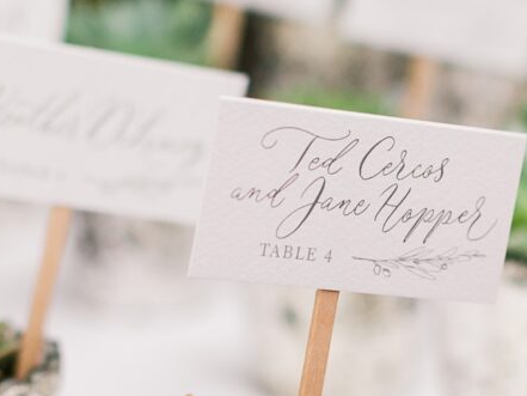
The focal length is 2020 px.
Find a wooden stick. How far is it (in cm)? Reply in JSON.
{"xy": [43, 290], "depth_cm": 61.0}
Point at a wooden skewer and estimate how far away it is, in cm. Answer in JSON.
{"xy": [313, 371], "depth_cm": 54.6}
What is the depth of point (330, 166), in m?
0.538
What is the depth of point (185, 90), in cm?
60.4
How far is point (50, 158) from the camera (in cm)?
60.7
